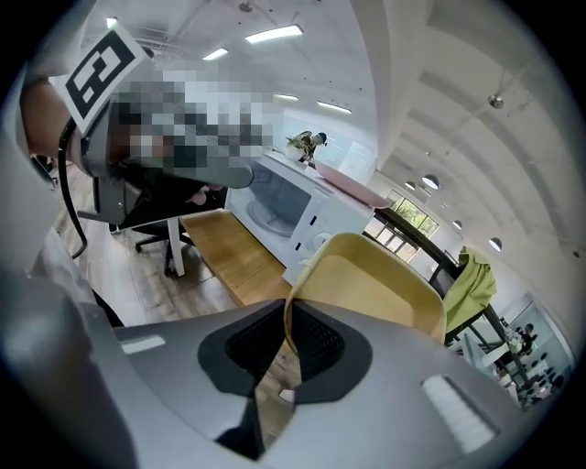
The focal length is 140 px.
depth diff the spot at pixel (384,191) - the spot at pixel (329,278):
5051 mm
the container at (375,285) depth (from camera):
143 mm
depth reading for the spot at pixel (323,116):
4064 mm
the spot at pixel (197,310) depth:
727 mm
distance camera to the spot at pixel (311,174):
317 mm
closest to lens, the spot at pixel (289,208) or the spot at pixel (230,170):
the spot at pixel (230,170)
